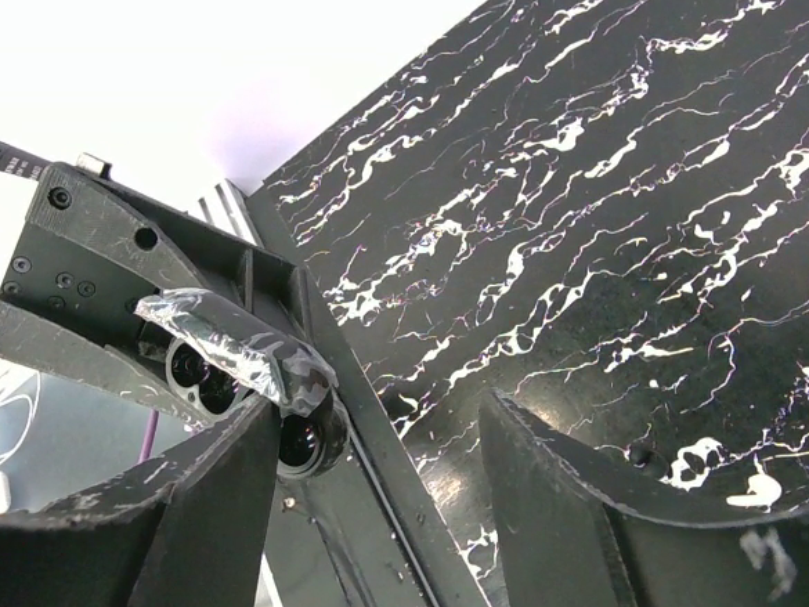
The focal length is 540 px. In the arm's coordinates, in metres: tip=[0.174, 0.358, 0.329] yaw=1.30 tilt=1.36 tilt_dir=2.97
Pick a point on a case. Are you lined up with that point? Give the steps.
Case: at (296, 427)
Going straight down, the gripper lands at: (562, 524)
Offset right in the image: about -0.024 m
Offset up in the image: about -0.007 m (as if seen from straight overhead; perspective puts the point's pixel above the landing spot)
Image right, in the arm's axes = (cos(yaw), sin(yaw)) = (cos(1.30), sin(1.30)) = (0.267, 0.964)
Image up, in the arm's axes = (-sin(yaw), cos(yaw)) = (-0.964, 0.267)
Move = offset right * image right + offset up * image up = -0.024 * (0.267, 0.964) + (-0.007) * (-0.964, 0.267) = (0.000, -0.025) m
Goal = tip + move = (0.174, 0.358) + (0.000, -0.025) = (0.174, 0.333) m
Length of the move = sqrt(0.000^2 + (-0.025)^2) = 0.025 m
Lined up (within 0.02 m)? 0.025 >= 0.02, so no
